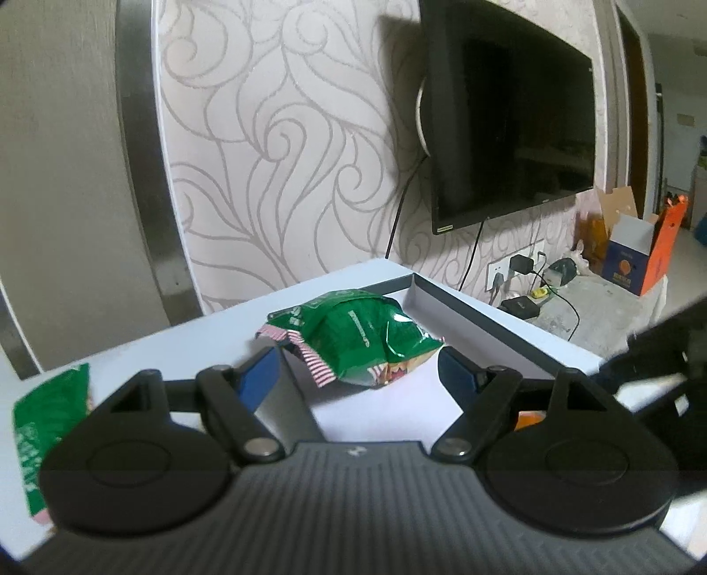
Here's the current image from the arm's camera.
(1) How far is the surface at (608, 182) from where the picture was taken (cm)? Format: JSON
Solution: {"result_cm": 133.1}
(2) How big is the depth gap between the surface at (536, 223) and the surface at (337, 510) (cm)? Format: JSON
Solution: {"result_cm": 92.8}
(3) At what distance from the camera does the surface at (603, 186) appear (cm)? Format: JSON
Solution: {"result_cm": 131.2}
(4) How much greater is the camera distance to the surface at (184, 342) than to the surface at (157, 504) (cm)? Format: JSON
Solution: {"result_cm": 30.5}
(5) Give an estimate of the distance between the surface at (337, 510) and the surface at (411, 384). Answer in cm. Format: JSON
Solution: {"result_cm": 23.1}
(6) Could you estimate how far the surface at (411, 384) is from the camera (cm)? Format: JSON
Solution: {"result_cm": 26.1}
